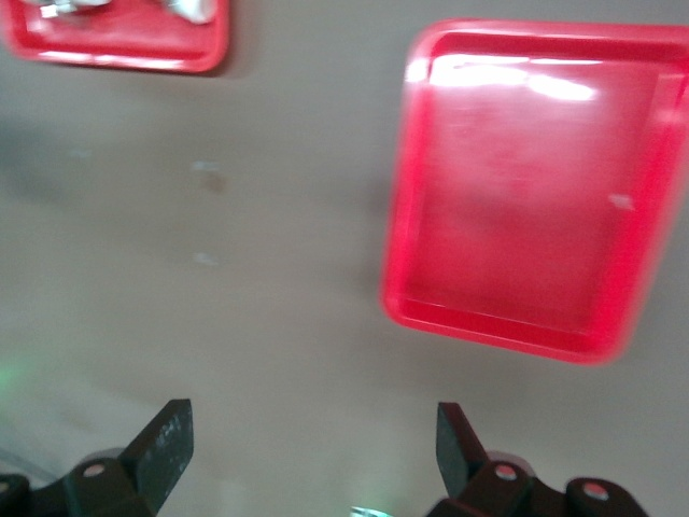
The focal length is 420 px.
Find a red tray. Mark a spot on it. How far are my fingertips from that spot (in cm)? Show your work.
Where the fingertips would meet: at (319, 412), depth ≈ 16.4 cm
Red tray: at (542, 175), depth ≈ 43.8 cm
Forward = object depth − fingertip depth = 43.8 − 16.4 = 27.4 cm
Right of the fingertips ≈ 21.7 cm
Down from the fingertips ≈ -15.0 cm
Distance = √(forward² + right² + down²) = √(27.4² + 21.7² + (-15.0)²) = 38.0 cm
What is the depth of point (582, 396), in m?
0.497
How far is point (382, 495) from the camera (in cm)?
63.1
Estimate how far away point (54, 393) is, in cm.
79.0
